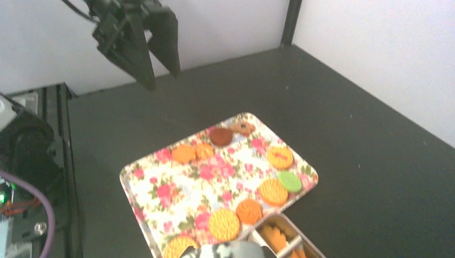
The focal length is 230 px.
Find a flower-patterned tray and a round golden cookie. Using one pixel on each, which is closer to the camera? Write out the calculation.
Flower-patterned tray: at (176, 193), depth ≈ 38.9 cm
Round golden cookie: at (223, 220), depth ≈ 34.9 cm
Compare the depths: 34.9 < 38.9
Closer: round golden cookie
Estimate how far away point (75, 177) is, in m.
0.41
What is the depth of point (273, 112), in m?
0.55
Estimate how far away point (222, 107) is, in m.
0.55
